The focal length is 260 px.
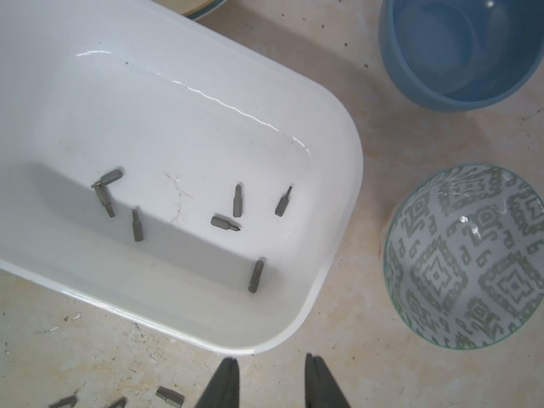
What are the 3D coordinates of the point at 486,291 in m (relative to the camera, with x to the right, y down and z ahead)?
(0.168, 0.064, 0.199)

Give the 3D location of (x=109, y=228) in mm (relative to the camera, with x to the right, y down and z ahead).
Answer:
(-133, 19, 212)

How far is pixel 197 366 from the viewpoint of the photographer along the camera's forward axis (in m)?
0.223

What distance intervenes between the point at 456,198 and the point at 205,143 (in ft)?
0.677

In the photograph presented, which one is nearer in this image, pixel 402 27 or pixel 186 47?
pixel 186 47

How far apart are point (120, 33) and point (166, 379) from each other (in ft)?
0.846

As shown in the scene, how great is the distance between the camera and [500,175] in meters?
0.172

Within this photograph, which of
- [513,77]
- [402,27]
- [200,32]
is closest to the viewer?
[200,32]

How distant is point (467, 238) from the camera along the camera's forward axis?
21.3cm

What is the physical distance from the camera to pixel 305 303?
0.159 metres

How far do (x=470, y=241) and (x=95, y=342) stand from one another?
326 millimetres

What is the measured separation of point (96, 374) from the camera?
0.722 feet

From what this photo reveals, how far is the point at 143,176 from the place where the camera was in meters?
0.212

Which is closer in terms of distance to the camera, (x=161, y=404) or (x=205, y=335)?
(x=205, y=335)

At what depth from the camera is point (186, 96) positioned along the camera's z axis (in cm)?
21.1

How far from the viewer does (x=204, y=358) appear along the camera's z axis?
0.223 m

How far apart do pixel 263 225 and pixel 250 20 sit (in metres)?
0.156

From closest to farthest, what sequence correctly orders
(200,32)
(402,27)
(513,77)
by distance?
1. (200,32)
2. (513,77)
3. (402,27)

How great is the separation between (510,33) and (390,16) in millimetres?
104

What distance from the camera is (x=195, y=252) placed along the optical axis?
216mm

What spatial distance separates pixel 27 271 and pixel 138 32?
156 mm

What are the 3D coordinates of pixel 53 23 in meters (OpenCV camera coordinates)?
(-0.137, -0.105, 0.166)

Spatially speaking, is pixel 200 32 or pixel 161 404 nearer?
pixel 200 32
